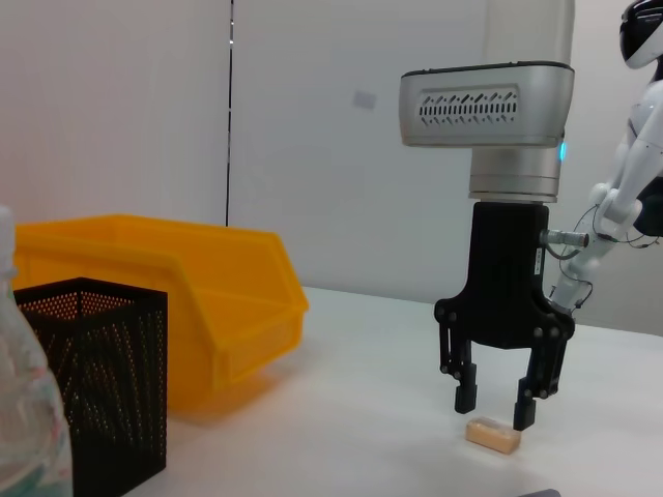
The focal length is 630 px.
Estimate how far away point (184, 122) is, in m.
0.80
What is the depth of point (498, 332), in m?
0.39
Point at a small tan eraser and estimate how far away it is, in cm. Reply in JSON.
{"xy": [484, 432], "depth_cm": 43.3}
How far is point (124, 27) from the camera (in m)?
0.68
